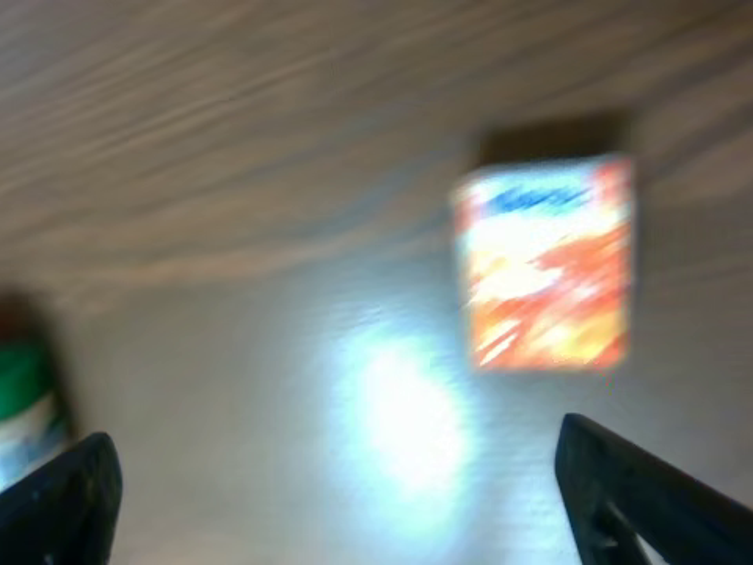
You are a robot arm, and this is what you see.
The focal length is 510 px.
Along the approach vector, what's the offset from the TCP to the orange packet in centimeters? Number only.
9.0
how do i move the hand so it points straight at the orange packet, left/right and up/down
Give it in centimeters. Number only. Use signs: + is right and down.
7.1, -2.2
